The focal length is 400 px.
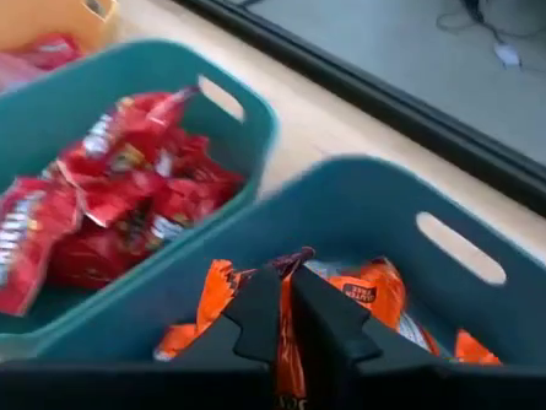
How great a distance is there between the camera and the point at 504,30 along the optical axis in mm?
2014

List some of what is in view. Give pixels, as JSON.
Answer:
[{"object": "small orange wrapped candy", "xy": [282, 338]}]

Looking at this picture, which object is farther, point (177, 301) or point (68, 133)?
point (68, 133)

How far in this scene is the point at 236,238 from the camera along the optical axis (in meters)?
0.187

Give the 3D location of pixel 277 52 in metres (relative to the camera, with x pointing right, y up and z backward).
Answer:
(0.004, 0.150, -0.393)

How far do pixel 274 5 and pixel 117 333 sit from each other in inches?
92.66

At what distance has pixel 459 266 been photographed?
0.658 feet

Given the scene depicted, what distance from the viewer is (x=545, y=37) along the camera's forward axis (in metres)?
1.996

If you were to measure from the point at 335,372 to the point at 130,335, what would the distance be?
0.131 m

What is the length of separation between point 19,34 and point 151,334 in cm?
34.7

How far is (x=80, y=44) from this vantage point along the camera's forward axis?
379mm

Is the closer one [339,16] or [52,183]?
[52,183]

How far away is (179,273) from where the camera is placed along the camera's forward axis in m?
0.173

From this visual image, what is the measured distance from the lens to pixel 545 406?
0.124ft

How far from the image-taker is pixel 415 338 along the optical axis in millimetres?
205

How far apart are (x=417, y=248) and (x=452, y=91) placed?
1.730 m

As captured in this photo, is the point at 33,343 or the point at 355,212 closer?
the point at 33,343

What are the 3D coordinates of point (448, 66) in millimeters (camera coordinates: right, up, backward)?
(782, 619, -1842)
